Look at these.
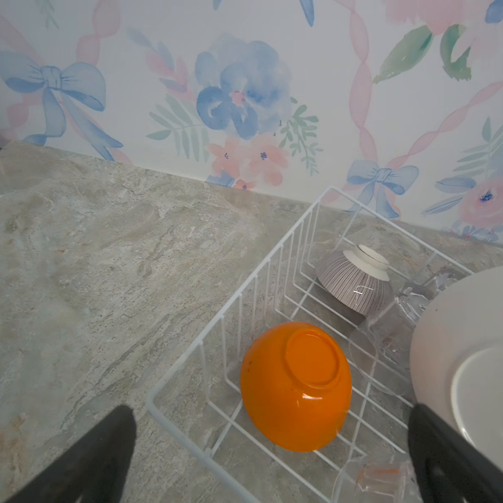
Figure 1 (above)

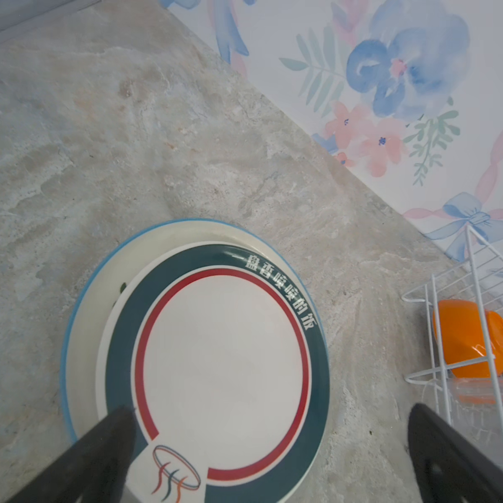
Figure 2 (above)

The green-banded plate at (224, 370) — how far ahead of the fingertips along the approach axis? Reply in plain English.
9.3 cm along the approach axis.

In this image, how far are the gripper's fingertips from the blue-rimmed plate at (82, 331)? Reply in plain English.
The gap is 13.5 cm.

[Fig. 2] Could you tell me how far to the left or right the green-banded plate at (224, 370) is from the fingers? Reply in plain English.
3.4 cm to the left, roughly.

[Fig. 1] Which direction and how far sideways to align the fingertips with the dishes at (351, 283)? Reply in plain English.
10.4 cm to the right to line up with the dishes at (351, 283).

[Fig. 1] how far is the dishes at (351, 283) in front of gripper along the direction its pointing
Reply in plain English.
24.2 cm ahead.

